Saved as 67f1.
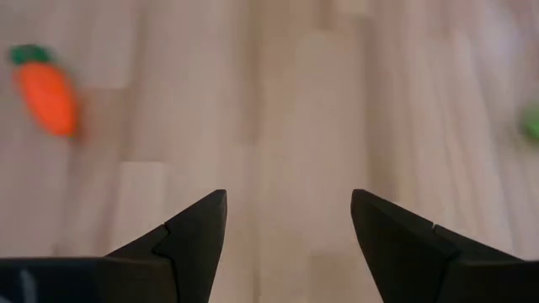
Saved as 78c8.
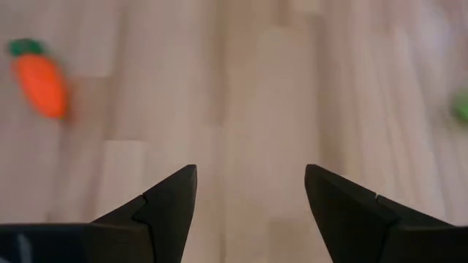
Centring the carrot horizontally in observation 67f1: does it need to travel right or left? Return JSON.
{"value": "right"}

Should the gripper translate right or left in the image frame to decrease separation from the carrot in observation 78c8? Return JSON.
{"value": "left"}

